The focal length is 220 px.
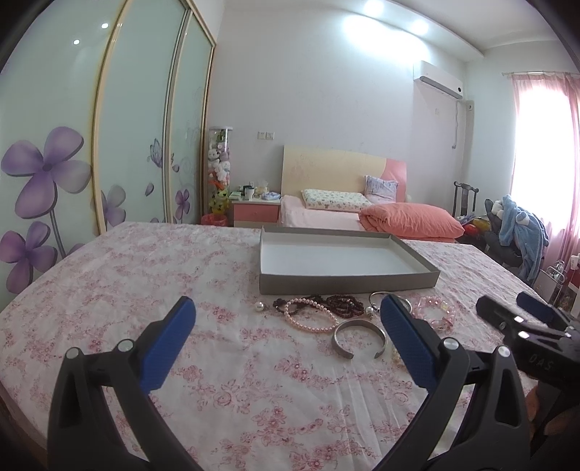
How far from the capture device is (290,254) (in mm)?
443

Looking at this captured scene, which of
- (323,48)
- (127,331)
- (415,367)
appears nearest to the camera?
(415,367)

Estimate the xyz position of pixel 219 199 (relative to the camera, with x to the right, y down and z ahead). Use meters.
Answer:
(-0.706, -0.377, 2.176)

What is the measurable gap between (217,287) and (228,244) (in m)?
0.166

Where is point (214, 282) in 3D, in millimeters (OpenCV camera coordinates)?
(-116, 72, 330)

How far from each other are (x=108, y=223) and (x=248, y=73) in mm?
2087

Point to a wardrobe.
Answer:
(109, 126)

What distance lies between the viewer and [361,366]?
7.89 inches

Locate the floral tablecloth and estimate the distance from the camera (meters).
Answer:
(145, 282), 0.298 meters

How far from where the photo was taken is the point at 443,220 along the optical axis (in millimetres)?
1288

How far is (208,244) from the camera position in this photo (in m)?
0.461

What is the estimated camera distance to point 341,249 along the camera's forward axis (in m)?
0.491

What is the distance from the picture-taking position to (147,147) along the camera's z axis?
3.718 ft

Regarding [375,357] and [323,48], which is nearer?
[375,357]

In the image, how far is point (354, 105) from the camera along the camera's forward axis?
2133 millimetres

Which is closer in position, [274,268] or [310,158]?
[274,268]

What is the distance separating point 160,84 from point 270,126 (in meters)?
1.313

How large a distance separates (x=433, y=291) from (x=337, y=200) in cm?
177.7

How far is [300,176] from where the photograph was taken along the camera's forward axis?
231.6 centimetres
